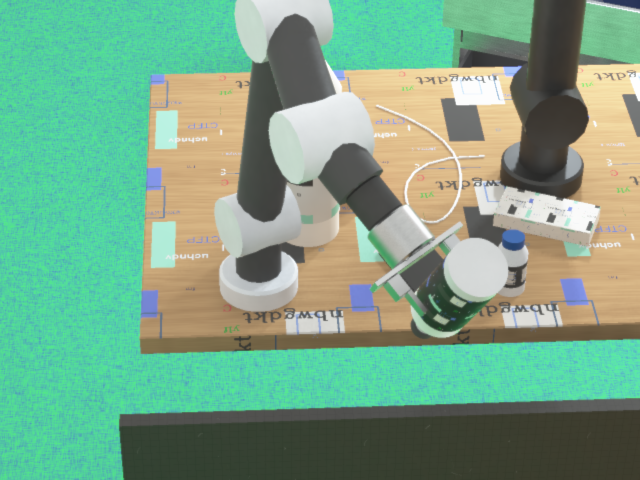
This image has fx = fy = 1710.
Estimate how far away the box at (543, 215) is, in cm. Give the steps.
Real size: about 13.9 cm
Endpoints: (498, 206), (595, 226)
Size in the image = sqrt((595 - 498)^2 + (226 - 206)^2) = 99 px
Depth = focal length * real size / size in the image = 1710 * 13.9 / 99 = 240.1 cm
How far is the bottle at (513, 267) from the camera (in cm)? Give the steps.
Real size: about 9.4 cm
Endpoints: (513, 229), (513, 296)
Size in the image = 296 - 229 = 67 px
Depth = focal length * real size / size in the image = 1710 * 9.4 / 67 = 239.9 cm
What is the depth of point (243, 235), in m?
2.185
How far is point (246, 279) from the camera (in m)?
2.263
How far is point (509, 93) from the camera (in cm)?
270.2
